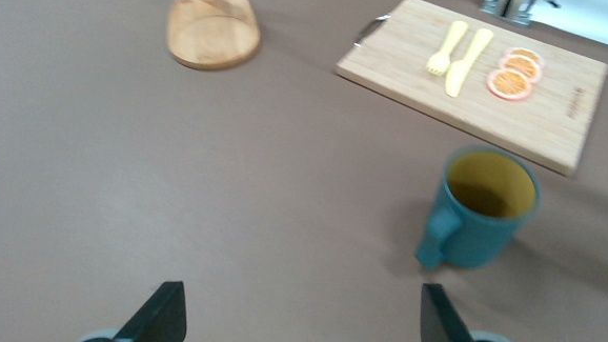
The estimated length of the teal cup near (487, 193) is 12.0 cm.
The teal cup near (487, 193) is roughly 7.0 cm across.
Looking at the wooden board near (543, 127) and the teal cup near (487, 193), the camera sits closer to the teal cup.
